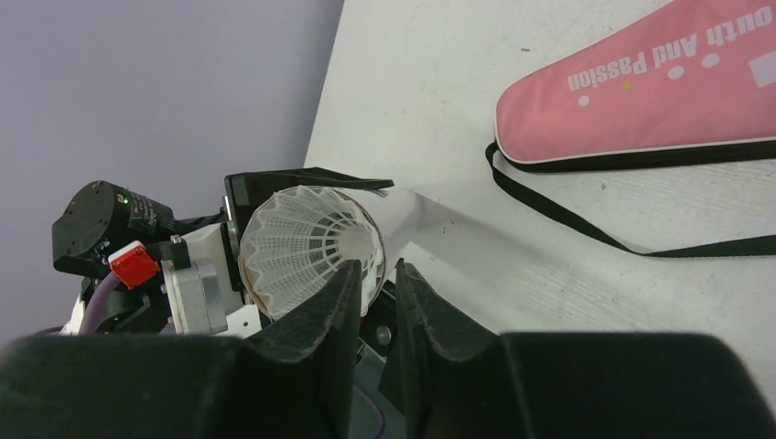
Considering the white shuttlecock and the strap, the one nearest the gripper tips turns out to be the white shuttlecock.
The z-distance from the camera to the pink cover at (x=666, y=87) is 34.7 cm.
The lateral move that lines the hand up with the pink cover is 25.3 cm to the right.
